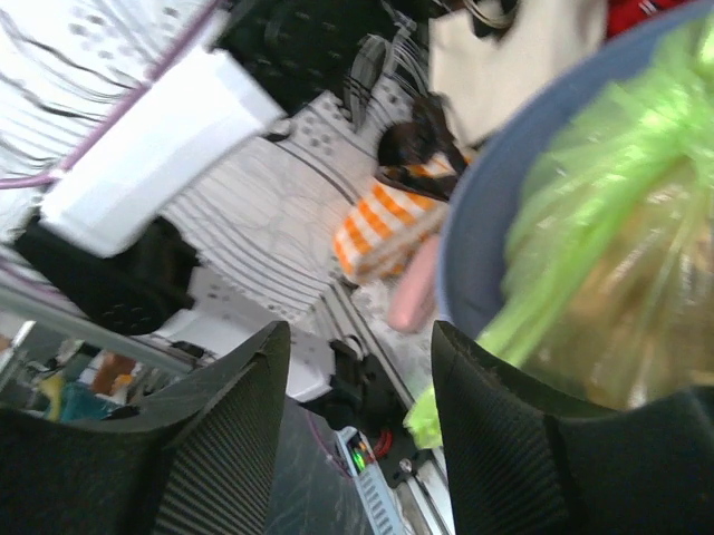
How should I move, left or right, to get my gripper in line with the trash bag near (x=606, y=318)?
Right.
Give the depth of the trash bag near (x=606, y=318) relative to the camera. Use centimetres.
20.4 cm.
